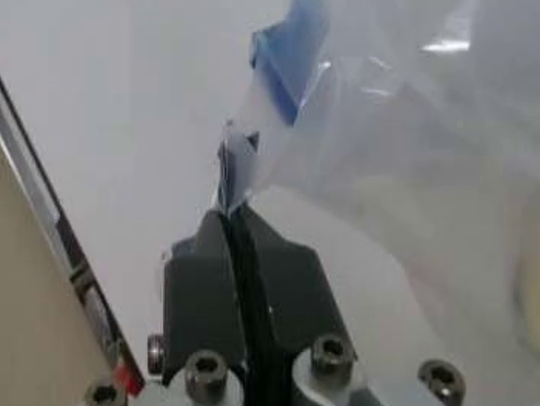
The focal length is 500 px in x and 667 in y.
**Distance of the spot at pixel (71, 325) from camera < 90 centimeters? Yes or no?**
No

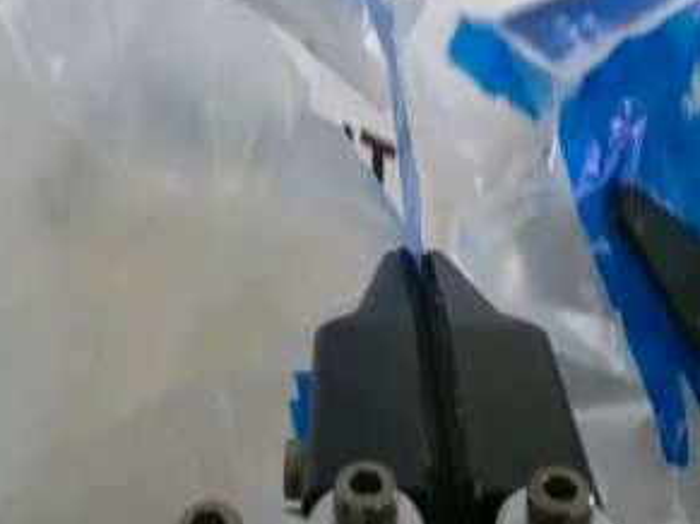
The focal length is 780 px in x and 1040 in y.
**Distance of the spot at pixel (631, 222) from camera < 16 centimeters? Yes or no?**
No

